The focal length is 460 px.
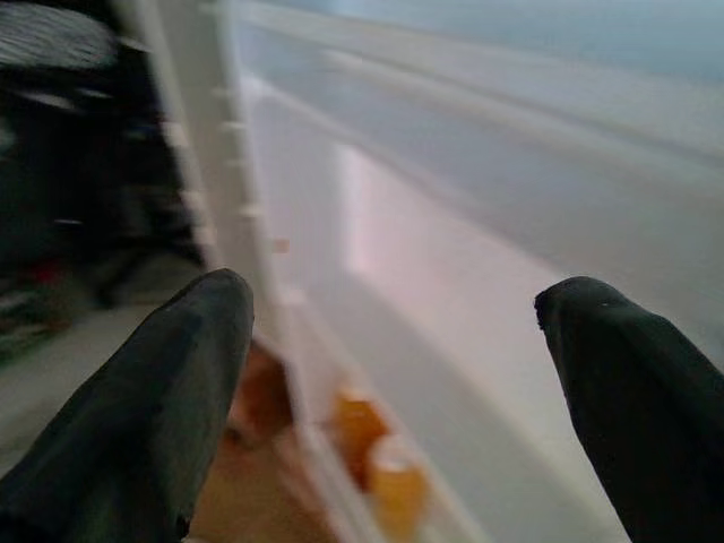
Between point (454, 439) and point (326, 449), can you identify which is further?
point (326, 449)

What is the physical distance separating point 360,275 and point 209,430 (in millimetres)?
351

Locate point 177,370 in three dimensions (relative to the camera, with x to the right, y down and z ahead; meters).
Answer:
(-0.026, 0.014, 0.064)

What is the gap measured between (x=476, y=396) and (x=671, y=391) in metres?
0.267

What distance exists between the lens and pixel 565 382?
0.092 metres

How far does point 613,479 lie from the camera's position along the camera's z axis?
7.5 cm

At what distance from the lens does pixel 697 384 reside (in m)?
0.061

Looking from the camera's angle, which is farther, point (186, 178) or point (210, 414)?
point (186, 178)

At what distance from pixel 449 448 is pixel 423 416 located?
1.13 inches

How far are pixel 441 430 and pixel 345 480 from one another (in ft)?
0.863

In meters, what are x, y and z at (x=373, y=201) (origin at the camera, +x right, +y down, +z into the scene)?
(0.011, -0.054, 0.363)

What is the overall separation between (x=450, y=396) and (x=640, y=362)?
270mm

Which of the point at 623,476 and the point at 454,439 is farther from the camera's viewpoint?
the point at 454,439

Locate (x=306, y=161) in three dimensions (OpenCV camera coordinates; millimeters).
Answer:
(-43, -86, 360)

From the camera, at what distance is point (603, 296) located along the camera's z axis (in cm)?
8.5

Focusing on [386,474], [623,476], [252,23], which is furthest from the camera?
[386,474]

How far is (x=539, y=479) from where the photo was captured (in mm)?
269

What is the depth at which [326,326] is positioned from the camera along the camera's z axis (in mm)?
398

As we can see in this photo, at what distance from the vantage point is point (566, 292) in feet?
0.306

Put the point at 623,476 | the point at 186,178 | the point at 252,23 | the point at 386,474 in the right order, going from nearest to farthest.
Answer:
the point at 623,476, the point at 252,23, the point at 386,474, the point at 186,178

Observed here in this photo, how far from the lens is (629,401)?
69mm

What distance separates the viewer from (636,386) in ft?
0.223

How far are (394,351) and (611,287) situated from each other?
0.283m
